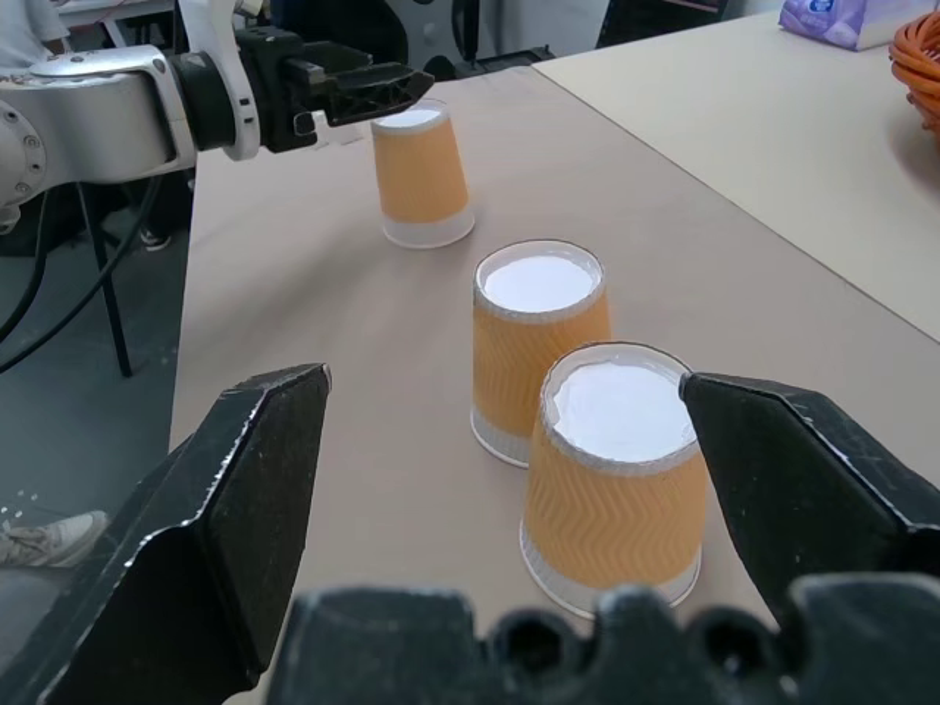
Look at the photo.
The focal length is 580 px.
1. 8.1 cm of clearance, enough for the tan paper cup near (x=619, y=476)? Return a boolean.
true
2. What is the length of the tan paper cup near (x=619, y=476) at its widest or tallest, whichever is longer? Measure in centimeters.
8.3 cm
